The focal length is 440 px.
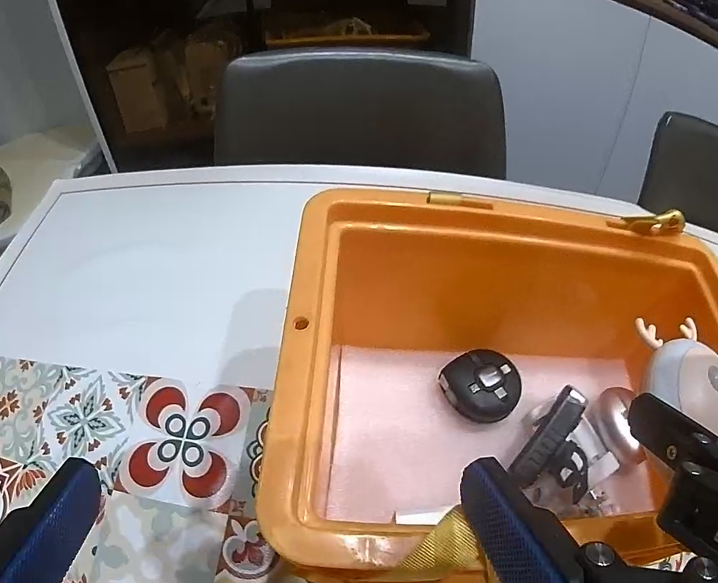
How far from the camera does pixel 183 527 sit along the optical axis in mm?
249

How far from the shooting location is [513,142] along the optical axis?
2.919ft

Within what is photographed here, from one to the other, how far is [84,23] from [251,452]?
1024 mm

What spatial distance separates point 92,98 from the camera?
0.850m

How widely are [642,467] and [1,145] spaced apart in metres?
1.929

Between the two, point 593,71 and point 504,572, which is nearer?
point 504,572

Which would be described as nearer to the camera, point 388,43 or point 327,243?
point 327,243

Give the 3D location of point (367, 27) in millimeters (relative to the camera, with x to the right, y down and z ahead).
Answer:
(44, -590, 859)

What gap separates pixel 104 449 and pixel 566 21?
976mm

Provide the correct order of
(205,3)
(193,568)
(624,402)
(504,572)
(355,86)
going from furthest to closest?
(205,3) → (355,86) → (624,402) → (193,568) → (504,572)

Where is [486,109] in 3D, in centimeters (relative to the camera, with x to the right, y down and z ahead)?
(17.3, -23.8, 52.7)

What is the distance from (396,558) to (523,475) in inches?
6.21

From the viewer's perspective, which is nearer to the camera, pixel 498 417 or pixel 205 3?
pixel 498 417

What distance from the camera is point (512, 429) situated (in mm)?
300

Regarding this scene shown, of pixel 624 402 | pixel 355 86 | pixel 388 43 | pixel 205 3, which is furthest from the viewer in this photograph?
pixel 205 3

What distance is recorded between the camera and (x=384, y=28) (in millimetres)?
885

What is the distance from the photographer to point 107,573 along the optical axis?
0.717 feet

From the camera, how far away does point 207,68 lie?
925 millimetres

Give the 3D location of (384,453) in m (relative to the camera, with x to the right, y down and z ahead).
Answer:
(0.019, 0.109, 0.286)

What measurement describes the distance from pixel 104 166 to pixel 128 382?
1033 millimetres

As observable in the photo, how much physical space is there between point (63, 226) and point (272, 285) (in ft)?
0.980

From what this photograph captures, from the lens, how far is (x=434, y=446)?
29.0 cm

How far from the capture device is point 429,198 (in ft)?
0.810
